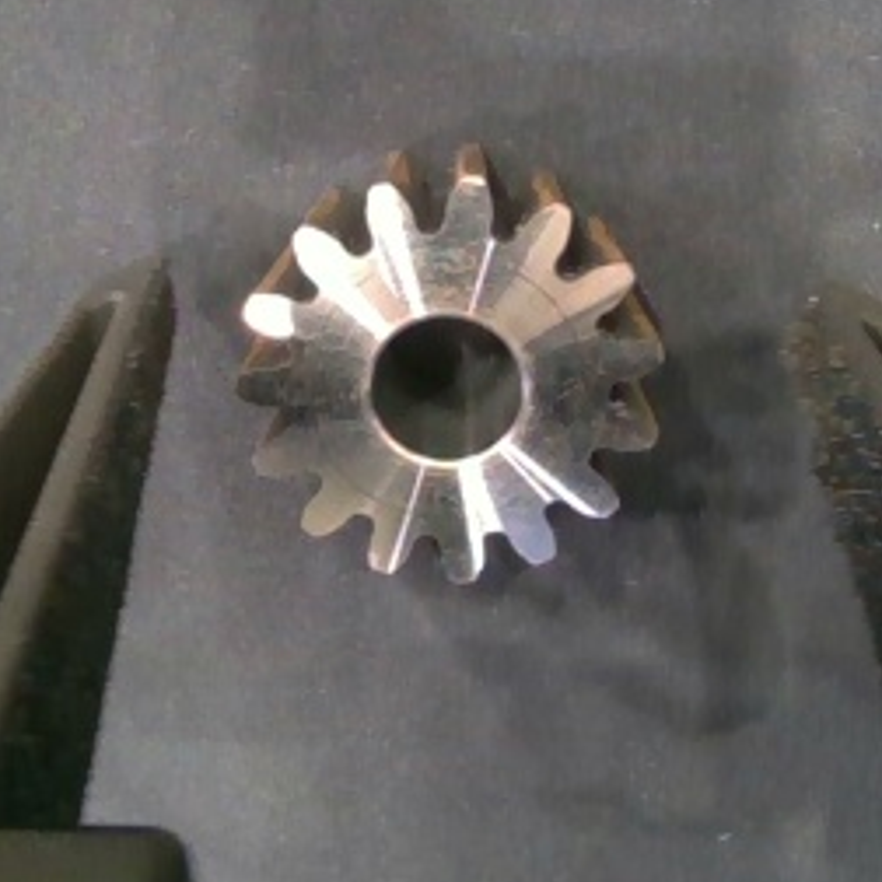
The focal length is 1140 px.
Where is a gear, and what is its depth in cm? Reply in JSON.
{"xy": [449, 358], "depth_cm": 11.9}
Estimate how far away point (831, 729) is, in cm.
14.6
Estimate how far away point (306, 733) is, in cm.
15.1
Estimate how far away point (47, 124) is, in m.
0.129
